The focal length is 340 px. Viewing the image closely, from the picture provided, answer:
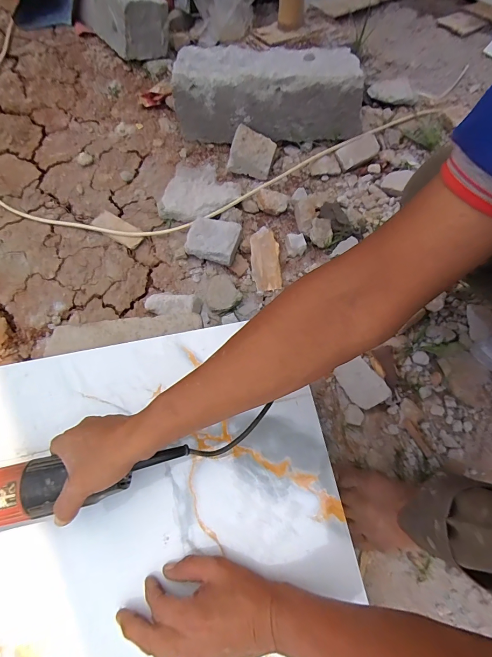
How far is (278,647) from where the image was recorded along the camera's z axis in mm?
343

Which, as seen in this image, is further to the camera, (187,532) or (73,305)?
(73,305)

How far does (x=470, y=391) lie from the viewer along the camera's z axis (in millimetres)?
564

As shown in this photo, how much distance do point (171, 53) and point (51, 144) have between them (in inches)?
21.64

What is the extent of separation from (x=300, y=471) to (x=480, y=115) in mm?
394

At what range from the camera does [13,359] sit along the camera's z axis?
60.6 centimetres

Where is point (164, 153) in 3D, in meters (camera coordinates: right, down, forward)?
(-0.204, -0.438, 0.824)

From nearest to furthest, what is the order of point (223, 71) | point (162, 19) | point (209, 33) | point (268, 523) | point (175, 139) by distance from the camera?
point (268, 523)
point (223, 71)
point (175, 139)
point (162, 19)
point (209, 33)

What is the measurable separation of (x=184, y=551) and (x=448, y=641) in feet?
0.887

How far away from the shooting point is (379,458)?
1.727 ft

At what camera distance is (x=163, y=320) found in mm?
533

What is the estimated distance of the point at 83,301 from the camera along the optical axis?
0.647m

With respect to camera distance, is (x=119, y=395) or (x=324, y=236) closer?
(x=119, y=395)

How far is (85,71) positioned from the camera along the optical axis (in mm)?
899

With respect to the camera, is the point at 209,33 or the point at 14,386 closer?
the point at 14,386

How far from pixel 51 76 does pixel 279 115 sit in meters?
0.643

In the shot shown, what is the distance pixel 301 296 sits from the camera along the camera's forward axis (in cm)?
29.4

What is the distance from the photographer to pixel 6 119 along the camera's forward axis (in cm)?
79.8

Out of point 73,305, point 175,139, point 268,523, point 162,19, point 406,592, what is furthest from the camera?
point 162,19

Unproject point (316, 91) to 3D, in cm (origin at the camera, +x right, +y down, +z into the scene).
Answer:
(14.9, -50.4, 70.1)

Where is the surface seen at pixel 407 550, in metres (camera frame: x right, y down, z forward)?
(0.219, 0.300, 0.477)

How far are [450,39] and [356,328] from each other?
1311mm

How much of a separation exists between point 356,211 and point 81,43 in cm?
92.1
